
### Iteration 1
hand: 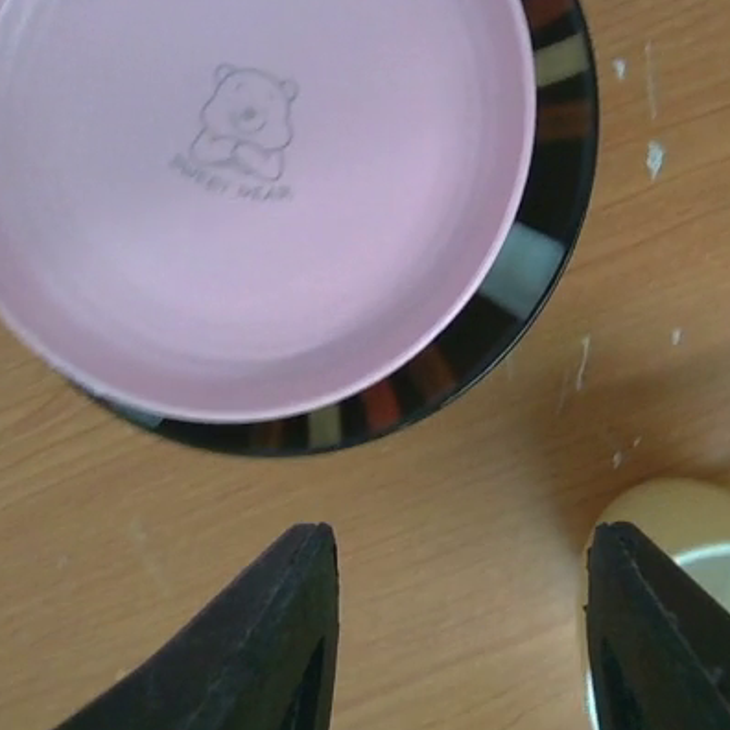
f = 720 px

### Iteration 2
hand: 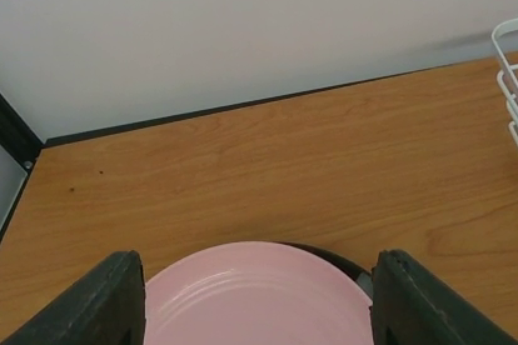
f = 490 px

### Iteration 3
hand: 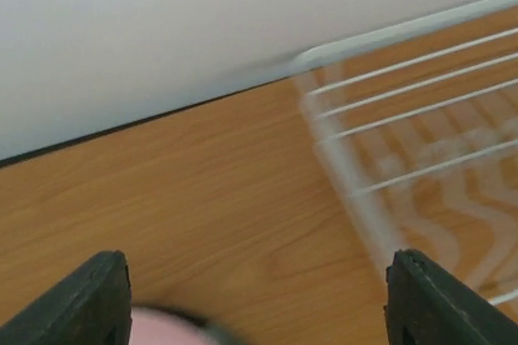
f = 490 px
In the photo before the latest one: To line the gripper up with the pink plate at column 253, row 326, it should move 0.0 inches left and 7.5 inches down.
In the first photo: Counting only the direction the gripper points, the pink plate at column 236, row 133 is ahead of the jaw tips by 7.1 inches.
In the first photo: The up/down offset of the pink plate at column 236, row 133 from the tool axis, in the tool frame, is 0.8 inches up.
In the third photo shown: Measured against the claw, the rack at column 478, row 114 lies right.
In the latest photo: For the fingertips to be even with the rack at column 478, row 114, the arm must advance 13.5 inches.
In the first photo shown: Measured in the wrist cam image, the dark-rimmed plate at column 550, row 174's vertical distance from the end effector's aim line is 0.5 inches up.
